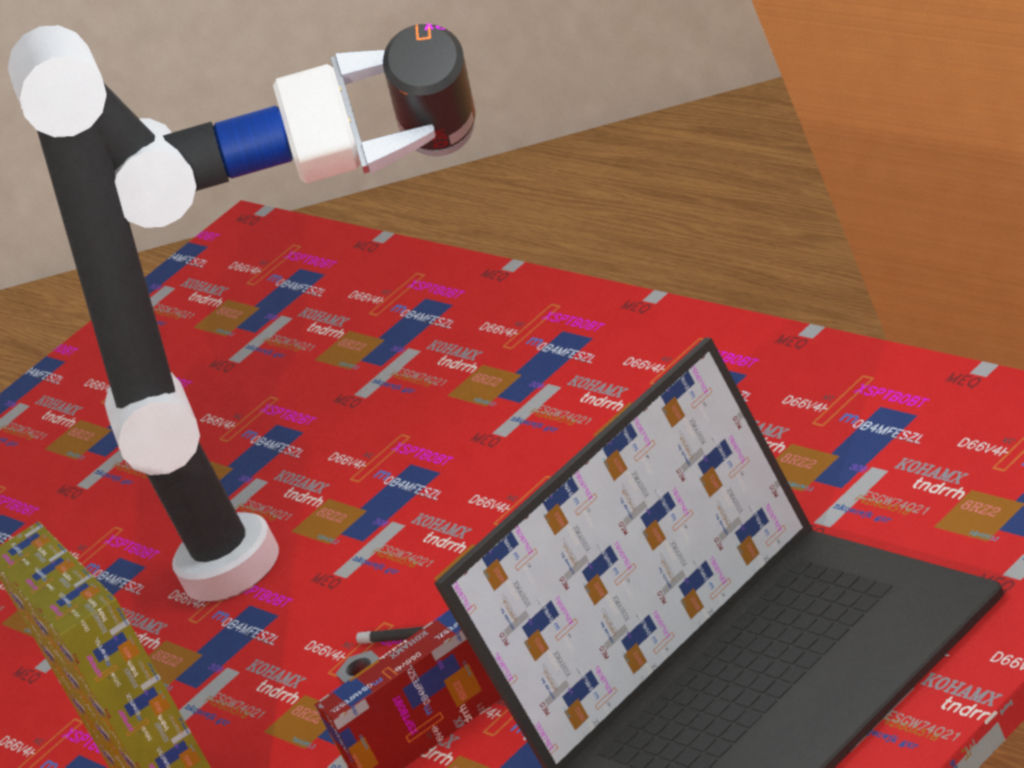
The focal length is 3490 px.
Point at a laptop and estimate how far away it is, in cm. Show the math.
Location: (696, 600)
Edges: (562, 467), (848, 753)
Size in the image = √((848 - 562)² + (753 - 467)²) = 404 px
True size ≈ 33.5 cm
Depth = focal length · true size / size in the image = 3490 · 33.5 / 404 = 289.4 cm
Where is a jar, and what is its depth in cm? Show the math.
Location: (430, 86)
Edges: (391, 99), (468, 80)
Size in the image = √((468 - 391)² + (99 - 80)²) = 79 px
True size ≈ 7.3 cm
Depth = focal length · true size / size in the image = 3490 · 7.3 / 79 = 322.5 cm
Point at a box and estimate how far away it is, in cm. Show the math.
Location: (408, 698)
Edges: (378, 659), (437, 743)
Size in the image = √((437 - 378)² + (743 - 659)²) = 103 px
True size ≈ 9.1 cm
Depth = focal length · true size / size in the image = 3490 · 9.1 / 103 = 308.3 cm
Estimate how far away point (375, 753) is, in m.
2.989
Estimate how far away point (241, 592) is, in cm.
334.2
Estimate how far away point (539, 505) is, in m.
2.869
